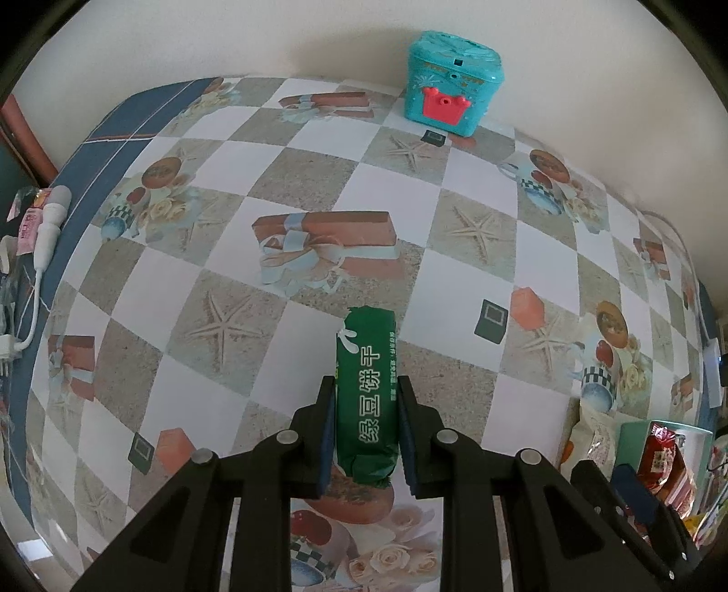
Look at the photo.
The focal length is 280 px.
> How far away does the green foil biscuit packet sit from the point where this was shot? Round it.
About 11 centimeters from the camera.
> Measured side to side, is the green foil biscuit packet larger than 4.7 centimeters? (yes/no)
no
